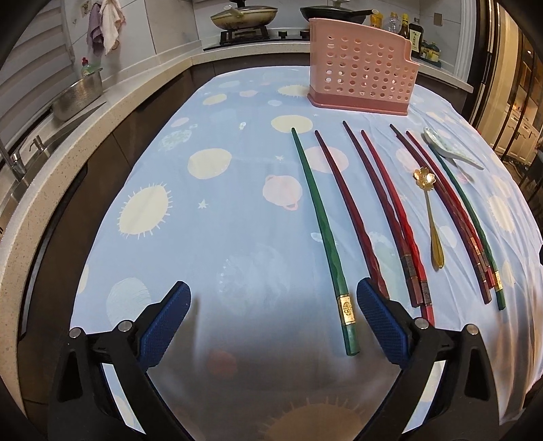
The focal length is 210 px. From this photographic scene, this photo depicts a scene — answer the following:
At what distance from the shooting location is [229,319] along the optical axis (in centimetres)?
12.0

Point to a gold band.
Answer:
(347, 309)

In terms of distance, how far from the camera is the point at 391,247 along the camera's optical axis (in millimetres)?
141

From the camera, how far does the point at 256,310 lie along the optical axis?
123mm

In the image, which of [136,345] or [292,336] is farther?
[292,336]

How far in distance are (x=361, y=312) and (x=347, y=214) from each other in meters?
0.08

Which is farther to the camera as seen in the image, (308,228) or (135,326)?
(308,228)

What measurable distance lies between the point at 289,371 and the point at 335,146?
0.706 ft

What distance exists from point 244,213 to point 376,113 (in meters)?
0.28

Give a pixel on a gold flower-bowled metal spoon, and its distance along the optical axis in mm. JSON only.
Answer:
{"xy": [430, 217], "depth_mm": 154}

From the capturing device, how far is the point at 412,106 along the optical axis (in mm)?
308

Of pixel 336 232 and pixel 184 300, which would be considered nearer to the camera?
pixel 184 300

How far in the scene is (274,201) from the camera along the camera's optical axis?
0.17 meters

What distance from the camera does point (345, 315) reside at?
11.4 cm

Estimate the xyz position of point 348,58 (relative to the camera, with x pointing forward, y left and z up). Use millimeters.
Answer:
(212, -107, 227)

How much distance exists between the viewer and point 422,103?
330mm

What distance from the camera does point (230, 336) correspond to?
0.370 feet

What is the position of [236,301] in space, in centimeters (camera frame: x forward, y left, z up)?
(12.7, 2.3, -5.2)

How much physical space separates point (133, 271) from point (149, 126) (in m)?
0.44

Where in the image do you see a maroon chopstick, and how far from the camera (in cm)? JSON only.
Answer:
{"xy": [350, 210], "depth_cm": 16.2}

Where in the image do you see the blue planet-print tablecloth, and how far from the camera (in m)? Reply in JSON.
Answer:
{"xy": [217, 190], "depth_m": 0.185}
